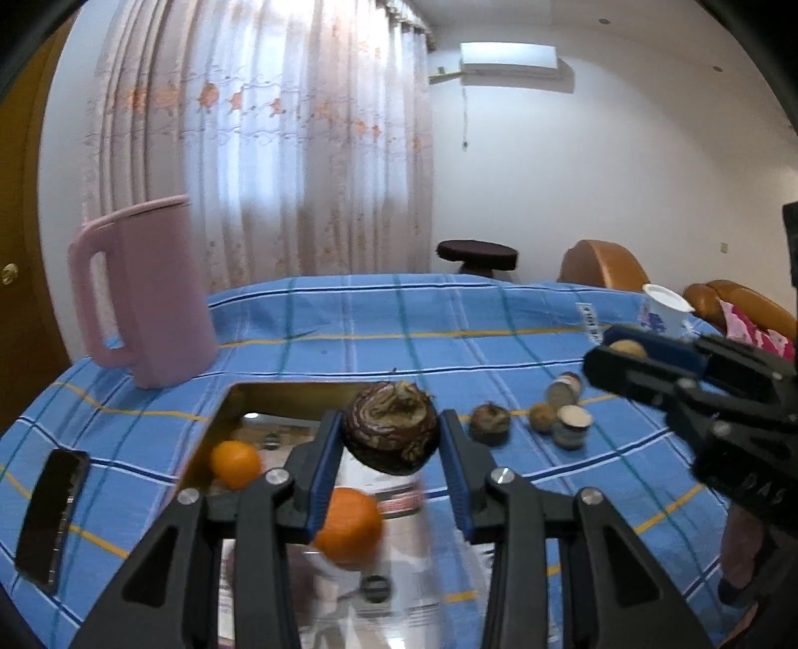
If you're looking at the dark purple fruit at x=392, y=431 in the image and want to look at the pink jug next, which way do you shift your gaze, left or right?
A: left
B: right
A: left

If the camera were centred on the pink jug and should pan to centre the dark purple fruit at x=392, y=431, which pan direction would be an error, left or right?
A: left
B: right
A: left

